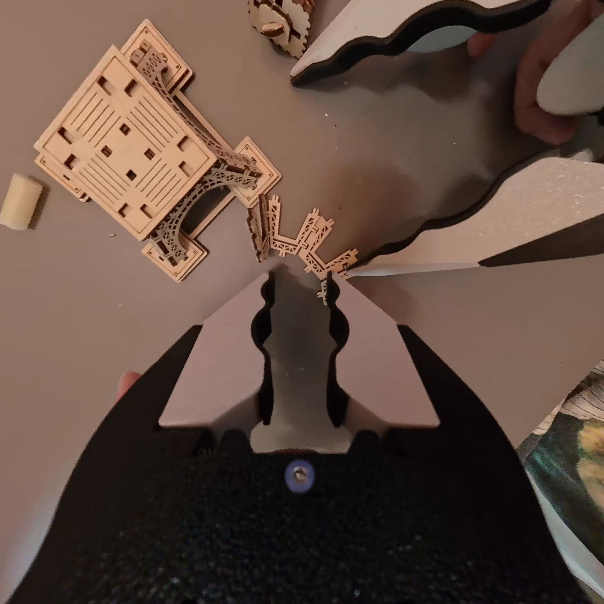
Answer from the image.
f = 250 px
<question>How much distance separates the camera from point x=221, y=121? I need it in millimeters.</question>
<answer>approx. 127 mm</answer>
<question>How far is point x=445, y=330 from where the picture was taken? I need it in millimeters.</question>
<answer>approx. 179 mm</answer>
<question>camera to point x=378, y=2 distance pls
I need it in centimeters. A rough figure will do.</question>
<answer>approx. 9 cm</answer>
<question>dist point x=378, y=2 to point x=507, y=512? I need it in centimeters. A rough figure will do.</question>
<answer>approx. 15 cm</answer>
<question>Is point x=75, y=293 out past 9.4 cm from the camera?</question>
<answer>yep</answer>
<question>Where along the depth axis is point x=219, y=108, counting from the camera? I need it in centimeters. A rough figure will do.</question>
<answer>approx. 12 cm</answer>
